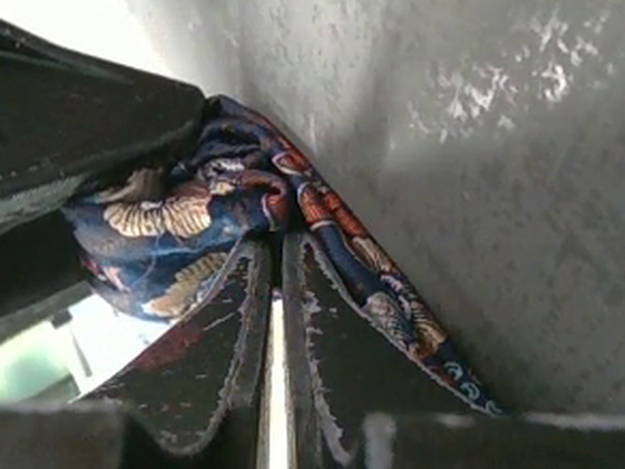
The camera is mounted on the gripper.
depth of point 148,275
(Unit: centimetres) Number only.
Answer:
14.1
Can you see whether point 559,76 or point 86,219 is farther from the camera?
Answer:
point 86,219
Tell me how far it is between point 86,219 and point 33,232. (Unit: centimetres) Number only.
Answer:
1.7
